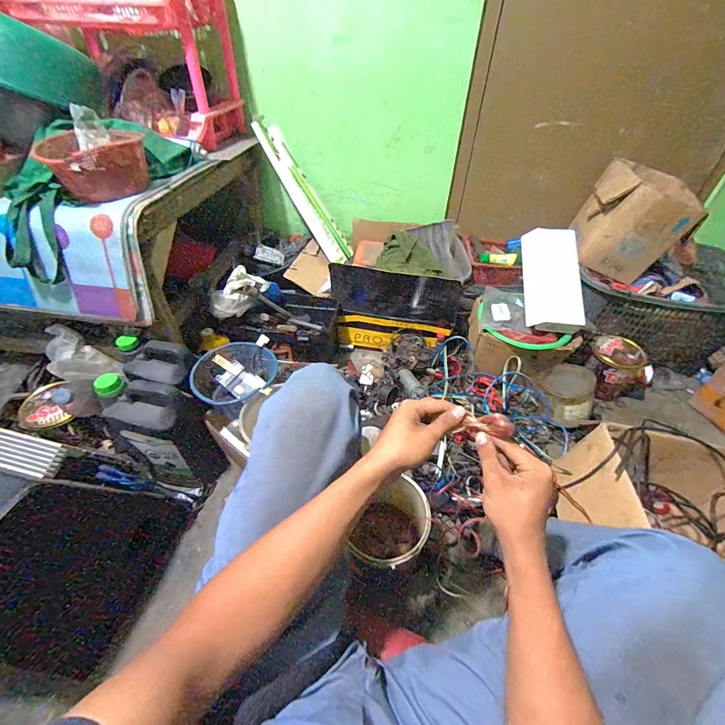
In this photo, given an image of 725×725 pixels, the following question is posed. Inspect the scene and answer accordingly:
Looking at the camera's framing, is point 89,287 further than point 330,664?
Yes

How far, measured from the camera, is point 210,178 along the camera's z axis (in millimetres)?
1024

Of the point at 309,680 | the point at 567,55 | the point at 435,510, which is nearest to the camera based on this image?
the point at 309,680

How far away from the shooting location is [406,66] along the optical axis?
1047 mm

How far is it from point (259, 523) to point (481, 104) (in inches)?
50.90

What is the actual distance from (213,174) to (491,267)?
0.91 m

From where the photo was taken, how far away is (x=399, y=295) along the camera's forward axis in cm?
120.4

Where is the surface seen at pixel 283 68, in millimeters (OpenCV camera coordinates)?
(-239, -892, 1054)

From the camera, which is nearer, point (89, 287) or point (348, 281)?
point (89, 287)

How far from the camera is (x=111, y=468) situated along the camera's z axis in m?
0.67

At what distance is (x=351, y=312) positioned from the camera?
4.028 feet

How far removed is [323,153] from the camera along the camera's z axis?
122.7 centimetres

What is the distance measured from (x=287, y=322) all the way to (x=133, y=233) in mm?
480

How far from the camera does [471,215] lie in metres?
1.31

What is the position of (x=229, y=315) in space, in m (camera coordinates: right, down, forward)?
(-0.402, -0.141, 1.053)

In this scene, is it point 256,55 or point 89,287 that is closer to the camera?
point 89,287

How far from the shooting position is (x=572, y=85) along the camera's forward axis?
1.02 metres

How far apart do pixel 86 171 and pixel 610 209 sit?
1318 mm

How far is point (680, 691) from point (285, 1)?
149.7 cm

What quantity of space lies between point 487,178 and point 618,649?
4.286 ft

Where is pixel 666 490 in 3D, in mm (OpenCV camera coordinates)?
(692, 292, 793)

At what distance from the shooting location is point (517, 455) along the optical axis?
39.0 cm

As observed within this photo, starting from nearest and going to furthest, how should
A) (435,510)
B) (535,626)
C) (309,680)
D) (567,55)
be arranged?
1. (535,626)
2. (309,680)
3. (435,510)
4. (567,55)
